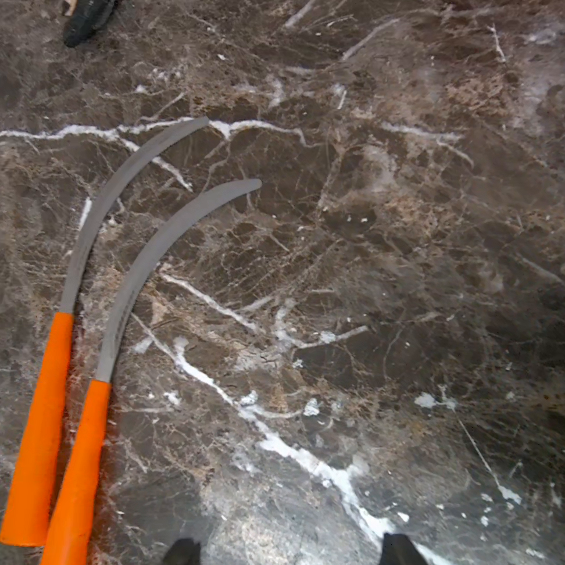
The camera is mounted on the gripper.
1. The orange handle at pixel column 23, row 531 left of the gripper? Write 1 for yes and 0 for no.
1
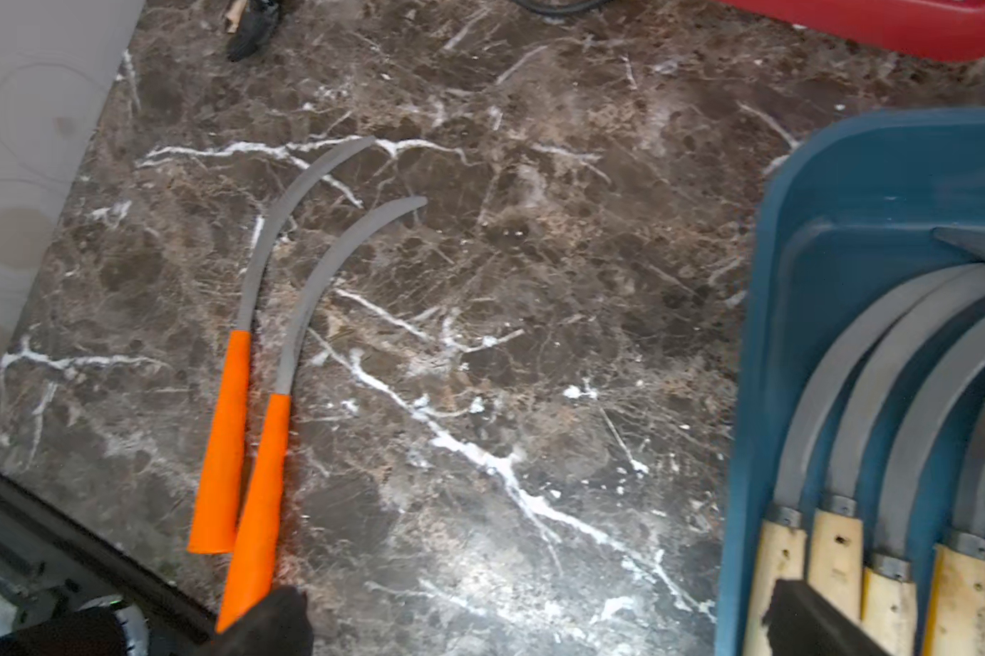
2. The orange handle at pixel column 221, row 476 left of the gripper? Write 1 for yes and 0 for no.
1
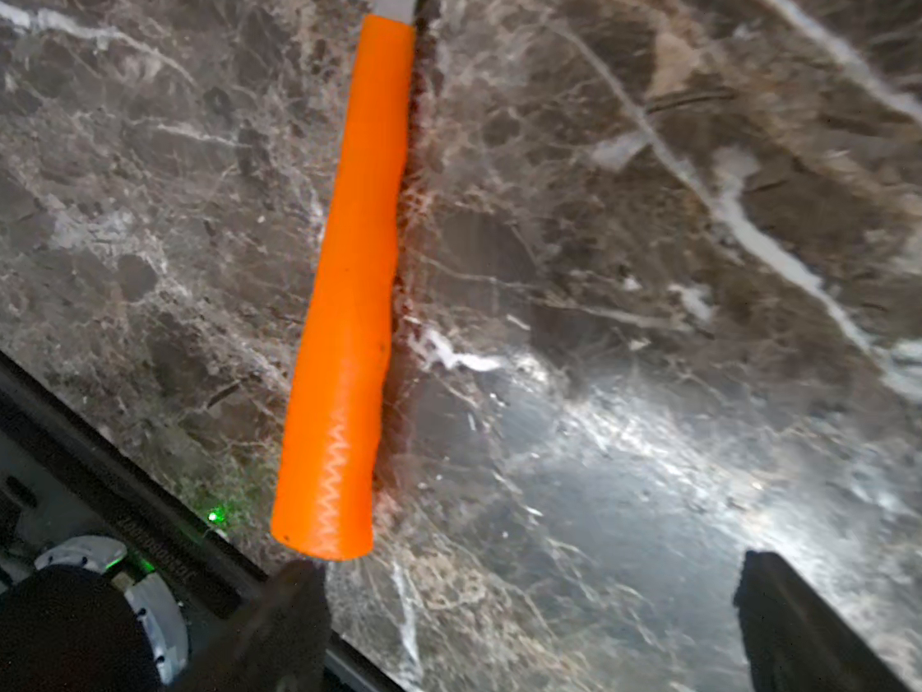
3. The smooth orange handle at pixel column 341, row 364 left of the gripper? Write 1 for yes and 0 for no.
1
